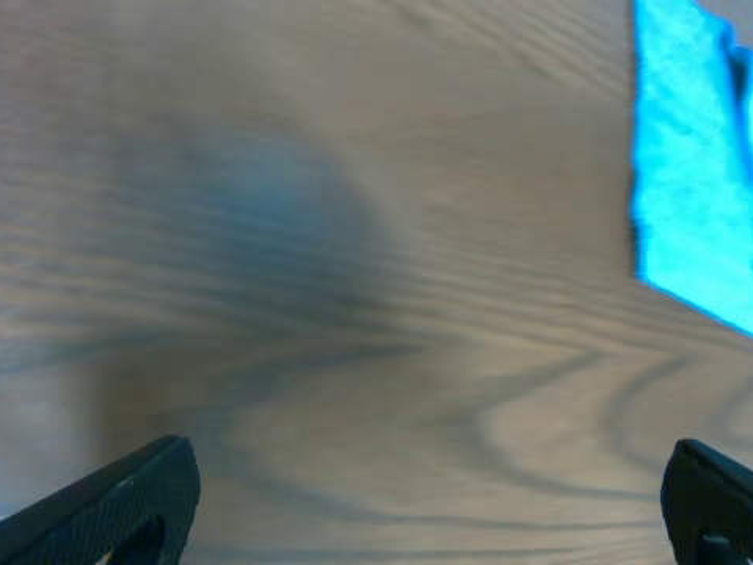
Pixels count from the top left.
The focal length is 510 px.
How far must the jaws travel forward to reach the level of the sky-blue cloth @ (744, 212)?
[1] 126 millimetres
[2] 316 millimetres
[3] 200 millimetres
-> 2
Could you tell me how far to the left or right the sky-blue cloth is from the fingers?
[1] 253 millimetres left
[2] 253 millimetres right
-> 2
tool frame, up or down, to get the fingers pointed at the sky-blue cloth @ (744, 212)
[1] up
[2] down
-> 2
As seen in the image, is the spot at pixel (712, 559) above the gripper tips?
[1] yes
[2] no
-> 2
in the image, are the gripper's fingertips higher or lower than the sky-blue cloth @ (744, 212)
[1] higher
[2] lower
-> 2
